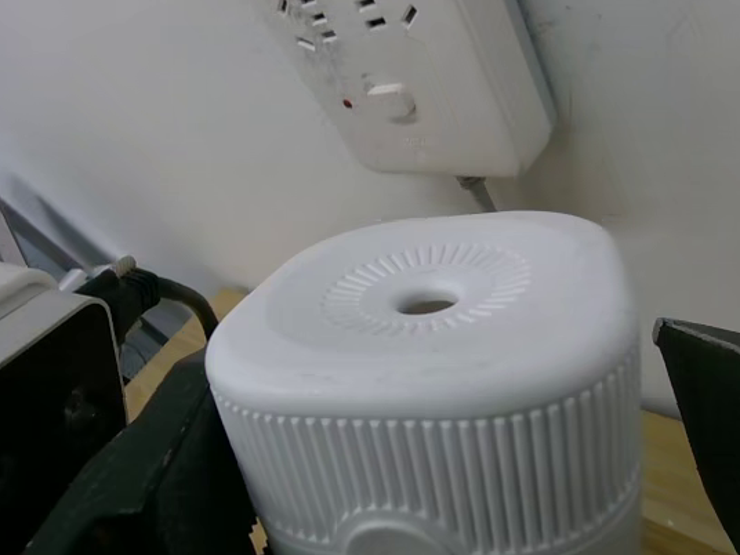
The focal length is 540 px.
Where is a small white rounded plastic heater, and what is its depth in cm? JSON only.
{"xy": [427, 383], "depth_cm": 5.8}
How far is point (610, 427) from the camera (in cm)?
6.2
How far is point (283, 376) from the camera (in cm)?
6.4
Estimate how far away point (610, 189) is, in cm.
19.8
